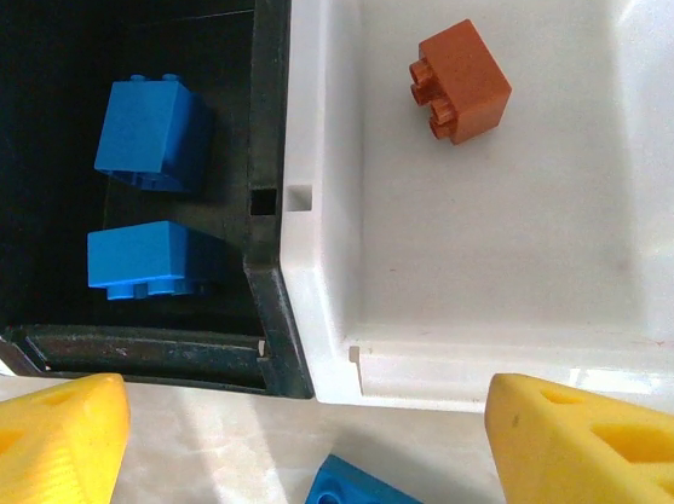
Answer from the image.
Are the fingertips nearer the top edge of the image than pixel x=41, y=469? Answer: Yes
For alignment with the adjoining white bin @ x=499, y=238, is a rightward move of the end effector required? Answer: Yes
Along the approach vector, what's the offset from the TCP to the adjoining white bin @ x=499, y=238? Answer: 3.5 inches
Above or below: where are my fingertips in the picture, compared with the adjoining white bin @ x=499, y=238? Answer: Below
